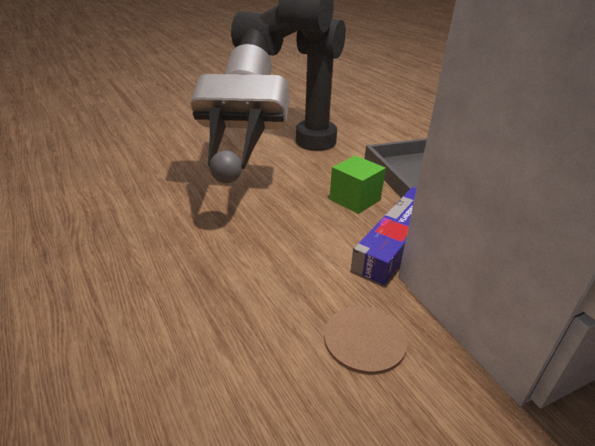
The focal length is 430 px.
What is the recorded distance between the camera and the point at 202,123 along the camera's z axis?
64.3 centimetres

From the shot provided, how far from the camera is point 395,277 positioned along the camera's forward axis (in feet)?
1.757

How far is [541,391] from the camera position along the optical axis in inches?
15.00

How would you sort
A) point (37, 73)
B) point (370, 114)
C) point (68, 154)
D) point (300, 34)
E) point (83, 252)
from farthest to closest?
point (37, 73), point (370, 114), point (68, 154), point (300, 34), point (83, 252)

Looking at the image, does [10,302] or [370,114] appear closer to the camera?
[10,302]

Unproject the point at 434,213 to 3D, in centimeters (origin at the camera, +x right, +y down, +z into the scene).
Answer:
(14.1, -1.0, 44.4)

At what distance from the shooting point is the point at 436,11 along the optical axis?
7.106 feet

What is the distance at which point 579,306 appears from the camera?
1.085 feet

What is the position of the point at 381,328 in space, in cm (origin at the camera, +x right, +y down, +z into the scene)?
(9.0, 11.2, 46.3)

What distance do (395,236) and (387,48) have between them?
1158 mm

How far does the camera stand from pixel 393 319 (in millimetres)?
474

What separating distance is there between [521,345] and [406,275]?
0.524ft

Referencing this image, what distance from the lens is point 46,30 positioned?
161.0 centimetres

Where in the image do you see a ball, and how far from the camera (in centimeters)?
[225, 166], 55.1 centimeters

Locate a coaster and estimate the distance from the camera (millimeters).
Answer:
[365,340], 449 millimeters

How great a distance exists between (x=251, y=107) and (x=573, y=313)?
0.452 meters

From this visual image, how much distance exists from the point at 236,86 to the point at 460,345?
1.437 ft

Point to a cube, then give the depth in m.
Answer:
[356,183], 0.627 m

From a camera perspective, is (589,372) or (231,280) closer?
(589,372)

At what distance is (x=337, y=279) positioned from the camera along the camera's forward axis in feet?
1.738

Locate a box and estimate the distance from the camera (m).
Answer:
(384,242), 0.534 m
